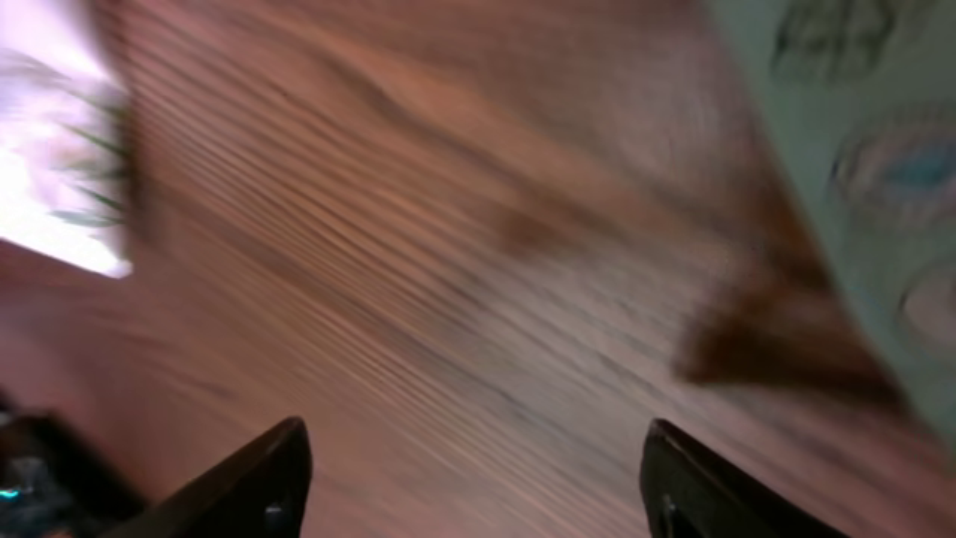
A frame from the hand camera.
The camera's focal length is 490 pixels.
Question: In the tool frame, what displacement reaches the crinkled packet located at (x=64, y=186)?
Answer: Left 14.2 centimetres / up 2.8 centimetres / forward 9.0 centimetres

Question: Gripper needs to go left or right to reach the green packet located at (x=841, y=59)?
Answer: Right

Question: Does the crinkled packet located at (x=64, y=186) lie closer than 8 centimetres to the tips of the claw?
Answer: Nope

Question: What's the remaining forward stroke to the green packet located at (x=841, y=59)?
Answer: 0.7 centimetres

